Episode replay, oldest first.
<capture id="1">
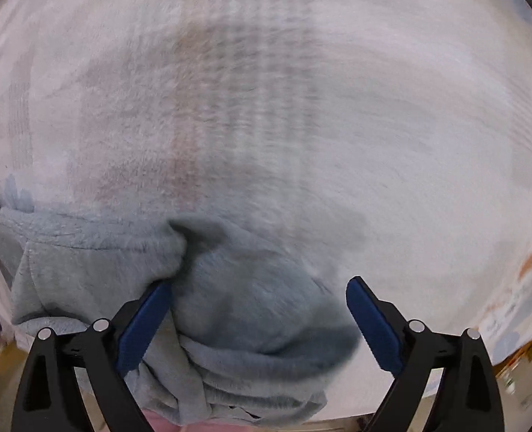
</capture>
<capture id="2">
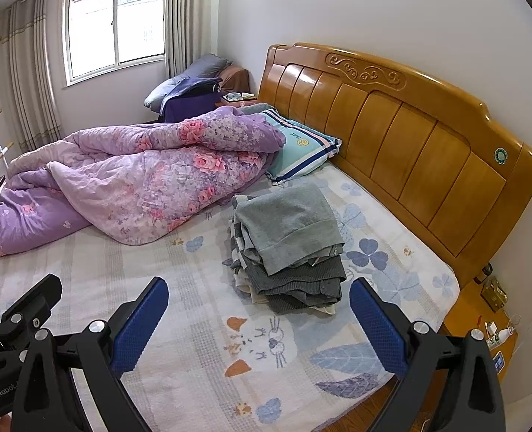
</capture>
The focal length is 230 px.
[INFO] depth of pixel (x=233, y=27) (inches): 74.8
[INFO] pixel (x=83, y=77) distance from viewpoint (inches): 71.8
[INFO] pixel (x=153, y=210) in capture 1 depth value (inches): 4.8
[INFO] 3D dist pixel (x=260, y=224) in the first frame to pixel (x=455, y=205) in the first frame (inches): 5.4
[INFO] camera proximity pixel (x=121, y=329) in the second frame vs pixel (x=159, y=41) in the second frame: pixel (x=121, y=329) in the second frame
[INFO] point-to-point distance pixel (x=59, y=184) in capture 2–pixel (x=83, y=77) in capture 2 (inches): 94.9
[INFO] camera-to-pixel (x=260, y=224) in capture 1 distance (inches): 5.1
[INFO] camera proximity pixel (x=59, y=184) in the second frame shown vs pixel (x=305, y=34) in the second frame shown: pixel (x=59, y=184) in the second frame shown
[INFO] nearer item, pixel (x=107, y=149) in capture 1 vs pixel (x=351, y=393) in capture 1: pixel (x=107, y=149) in capture 1
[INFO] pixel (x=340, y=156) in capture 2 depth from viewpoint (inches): 44.0
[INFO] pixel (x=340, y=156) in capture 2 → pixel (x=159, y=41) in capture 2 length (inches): 110.1
